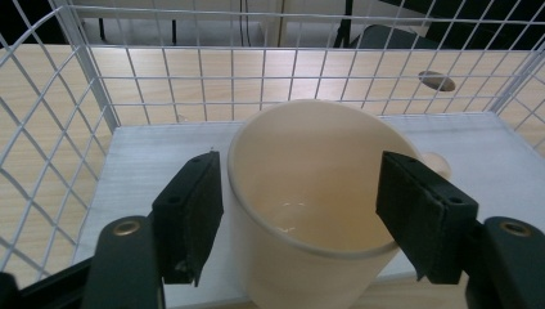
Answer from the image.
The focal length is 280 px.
[request] What's the distance from my viewpoint to the point at column 163, row 184?
A: 97 mm
B: 208 mm
C: 142 mm
[reply] B
[request] how far away is the point at column 72, row 227 from the camera in this shot
A: 194 mm
B: 326 mm
[reply] A
[request] the point at column 253, row 43 further than 800 mm from cam
A: No
B: Yes
[reply] B
[request] Using depth, how far is the point at column 163, row 184 from the point at column 72, row 227?
A: 67 mm
B: 119 mm
[reply] A
[request] Guess how far the point at column 180, row 130 is from the lens.
A: 348 mm
B: 247 mm
[reply] B
[request] Distance, the point at column 253, row 43 to the point at column 180, row 130?
A: 4204 mm
B: 7415 mm
C: 2383 mm
D: 1351 mm
[reply] D
[request] what is distance of the point at column 346, row 59 to the camera
A: 724 mm
B: 388 mm
[reply] B
